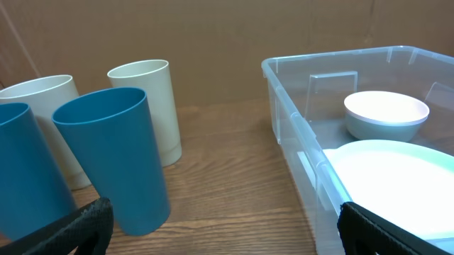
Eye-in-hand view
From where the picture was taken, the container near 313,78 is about 43 cm away.
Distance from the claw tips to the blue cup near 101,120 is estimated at 16 cm.
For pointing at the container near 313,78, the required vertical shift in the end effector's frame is down.
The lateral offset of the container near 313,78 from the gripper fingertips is 16 cm right.
